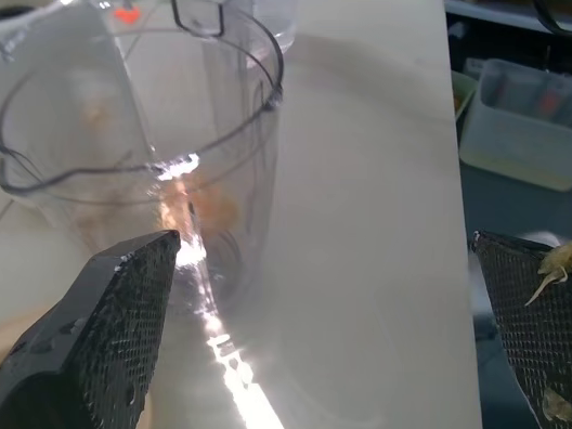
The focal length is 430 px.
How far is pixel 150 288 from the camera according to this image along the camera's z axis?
0.272 feet

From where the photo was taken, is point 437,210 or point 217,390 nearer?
point 217,390

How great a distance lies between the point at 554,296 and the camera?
0.231 feet

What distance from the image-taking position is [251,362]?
285 mm

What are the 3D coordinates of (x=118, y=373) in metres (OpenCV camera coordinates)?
(-0.027, 0.025, 0.067)

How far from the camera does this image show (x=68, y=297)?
0.065m

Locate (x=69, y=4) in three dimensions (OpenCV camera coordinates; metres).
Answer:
(-0.138, -0.134, 0.269)

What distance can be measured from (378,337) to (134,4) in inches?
10.01

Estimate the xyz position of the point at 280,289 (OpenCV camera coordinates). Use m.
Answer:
(-0.005, 0.056, 0.319)

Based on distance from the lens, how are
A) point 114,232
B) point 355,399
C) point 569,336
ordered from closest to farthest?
point 569,336 → point 114,232 → point 355,399

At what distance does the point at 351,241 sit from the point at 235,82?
16.6 cm

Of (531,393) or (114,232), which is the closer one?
(531,393)

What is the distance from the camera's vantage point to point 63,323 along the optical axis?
60 mm

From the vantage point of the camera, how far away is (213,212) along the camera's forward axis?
183 millimetres

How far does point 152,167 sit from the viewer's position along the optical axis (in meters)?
0.139

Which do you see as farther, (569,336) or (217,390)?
(217,390)

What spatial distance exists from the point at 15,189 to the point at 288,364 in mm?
206

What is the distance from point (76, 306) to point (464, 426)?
27.3cm

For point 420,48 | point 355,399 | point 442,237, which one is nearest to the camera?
point 355,399

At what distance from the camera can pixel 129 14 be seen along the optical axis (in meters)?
0.221

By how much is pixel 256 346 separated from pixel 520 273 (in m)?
0.235

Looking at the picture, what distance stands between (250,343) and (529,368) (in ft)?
0.764

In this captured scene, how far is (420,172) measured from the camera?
39.5 cm
